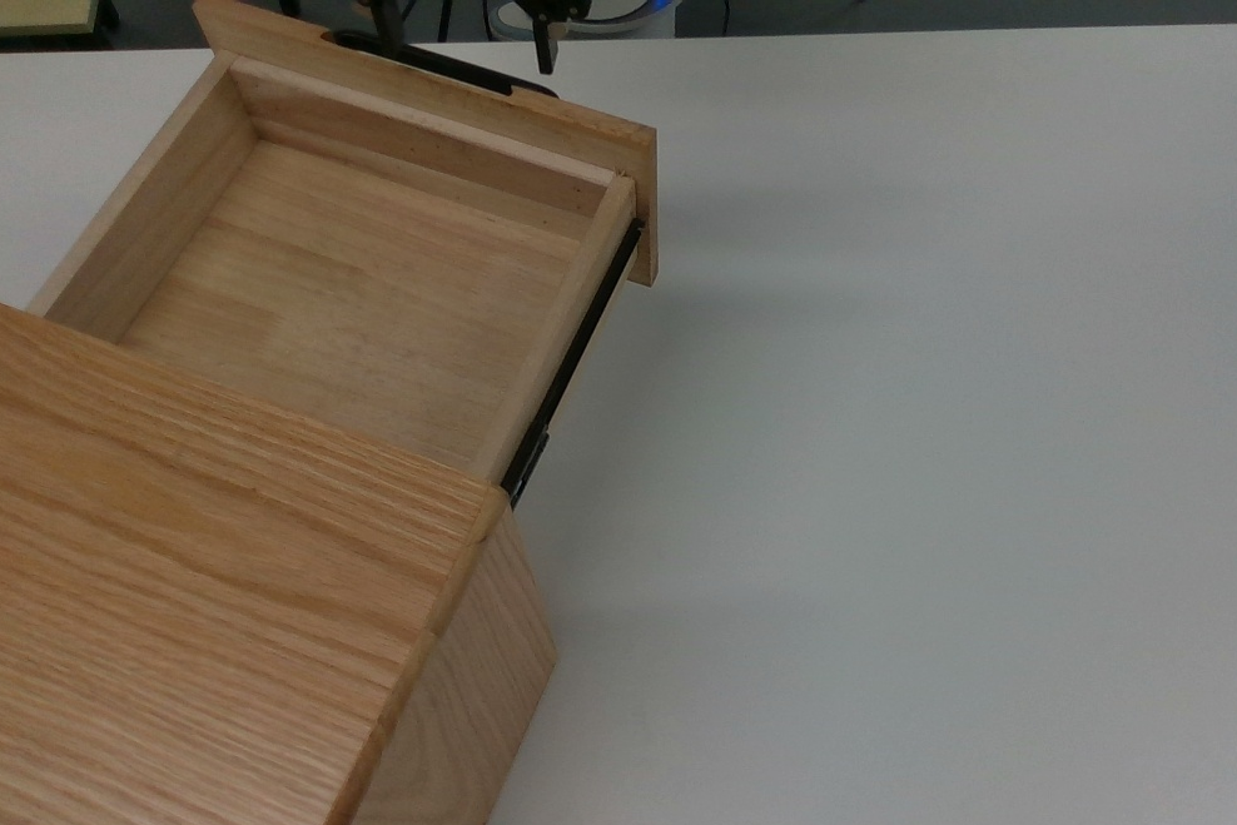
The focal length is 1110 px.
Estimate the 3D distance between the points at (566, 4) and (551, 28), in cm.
2.6
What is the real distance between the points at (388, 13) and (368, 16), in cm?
1.2
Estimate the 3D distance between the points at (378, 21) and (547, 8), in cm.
10.2
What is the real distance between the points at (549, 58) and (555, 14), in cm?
3.4
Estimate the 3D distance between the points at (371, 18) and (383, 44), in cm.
1.6
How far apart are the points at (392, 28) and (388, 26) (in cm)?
0.6
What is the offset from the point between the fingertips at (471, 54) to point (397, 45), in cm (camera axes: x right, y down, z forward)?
-4.3, -0.4, -0.3
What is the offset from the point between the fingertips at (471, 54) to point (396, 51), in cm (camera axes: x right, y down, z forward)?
-4.3, 0.0, -0.4
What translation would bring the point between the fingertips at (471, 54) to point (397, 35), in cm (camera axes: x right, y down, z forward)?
-4.3, -0.9, -0.4
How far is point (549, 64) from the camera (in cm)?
65.0
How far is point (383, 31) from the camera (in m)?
0.641
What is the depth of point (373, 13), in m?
0.630
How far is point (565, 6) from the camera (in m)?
0.605
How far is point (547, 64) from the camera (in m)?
0.650
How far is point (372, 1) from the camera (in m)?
0.621
